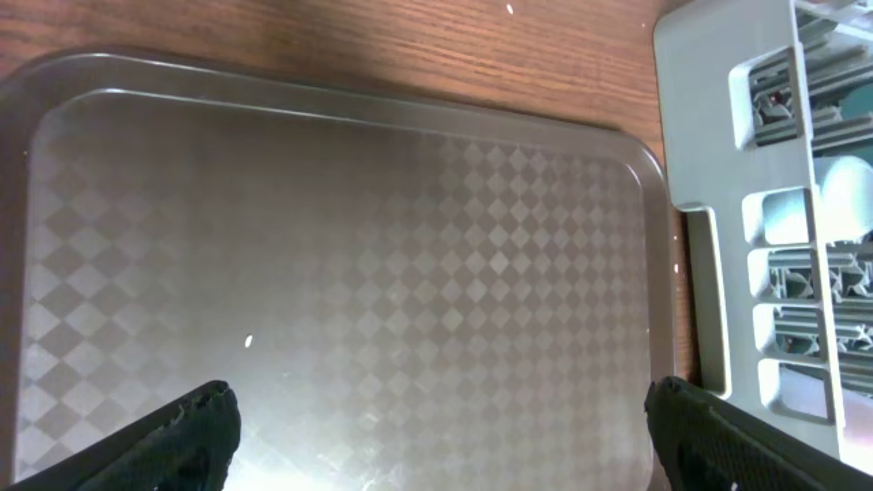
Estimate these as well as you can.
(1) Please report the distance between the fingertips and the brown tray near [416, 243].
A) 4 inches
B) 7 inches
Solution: B
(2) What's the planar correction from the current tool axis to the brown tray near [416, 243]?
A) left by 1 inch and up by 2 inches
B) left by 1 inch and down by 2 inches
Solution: B
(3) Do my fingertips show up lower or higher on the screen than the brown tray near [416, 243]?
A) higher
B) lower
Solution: B
